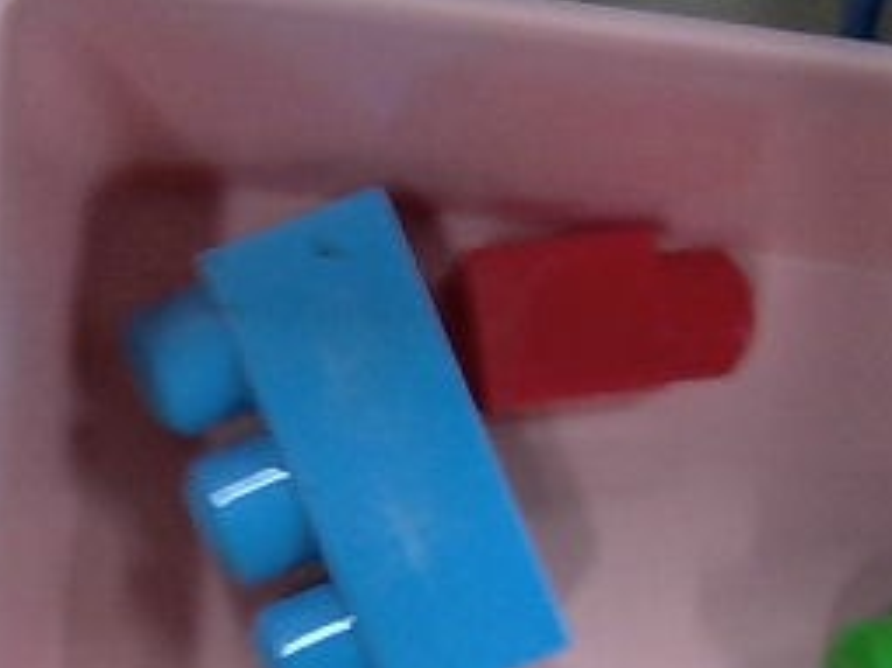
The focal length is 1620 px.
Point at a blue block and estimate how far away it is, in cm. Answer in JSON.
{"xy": [365, 477], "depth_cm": 32.1}
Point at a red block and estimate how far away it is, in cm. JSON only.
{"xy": [592, 313], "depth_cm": 33.9}
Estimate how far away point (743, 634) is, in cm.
38.3
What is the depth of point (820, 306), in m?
0.380
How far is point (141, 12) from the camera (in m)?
0.257
